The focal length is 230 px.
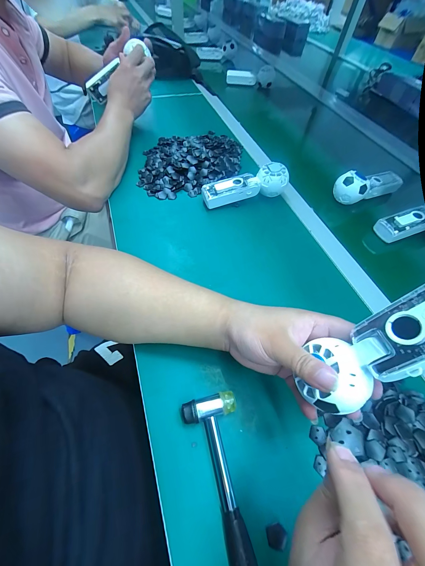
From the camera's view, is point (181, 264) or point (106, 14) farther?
point (106, 14)

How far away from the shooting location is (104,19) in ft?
2.954

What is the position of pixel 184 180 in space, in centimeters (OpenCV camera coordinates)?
(-5.9, -21.6, 48.8)

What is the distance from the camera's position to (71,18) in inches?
37.26

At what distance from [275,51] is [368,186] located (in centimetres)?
129.4

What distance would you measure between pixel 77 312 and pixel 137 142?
48.0 centimetres

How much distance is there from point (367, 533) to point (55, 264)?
32.2 centimetres

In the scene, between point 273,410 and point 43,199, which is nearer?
point 273,410

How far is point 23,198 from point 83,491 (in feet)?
2.032

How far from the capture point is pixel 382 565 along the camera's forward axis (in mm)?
96

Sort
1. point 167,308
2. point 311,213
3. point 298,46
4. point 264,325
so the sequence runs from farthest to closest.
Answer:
point 298,46
point 311,213
point 167,308
point 264,325

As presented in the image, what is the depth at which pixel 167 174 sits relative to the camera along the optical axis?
0.492 metres

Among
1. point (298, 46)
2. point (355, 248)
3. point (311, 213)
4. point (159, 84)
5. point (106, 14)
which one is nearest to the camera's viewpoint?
point (311, 213)

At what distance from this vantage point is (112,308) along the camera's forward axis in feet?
0.885

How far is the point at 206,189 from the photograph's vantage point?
44.8cm

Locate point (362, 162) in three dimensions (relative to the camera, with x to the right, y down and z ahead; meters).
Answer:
(0.576, -0.461, 0.886)

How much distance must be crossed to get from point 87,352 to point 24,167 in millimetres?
357

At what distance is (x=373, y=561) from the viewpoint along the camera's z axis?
9.7 cm

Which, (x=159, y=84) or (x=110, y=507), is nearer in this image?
(x=110, y=507)

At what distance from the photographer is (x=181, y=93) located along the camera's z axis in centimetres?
74.8

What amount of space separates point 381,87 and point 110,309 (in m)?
1.196

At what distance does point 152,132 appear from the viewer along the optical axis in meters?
0.664

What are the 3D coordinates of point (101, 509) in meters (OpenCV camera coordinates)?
(-0.105, 0.215, 0.219)
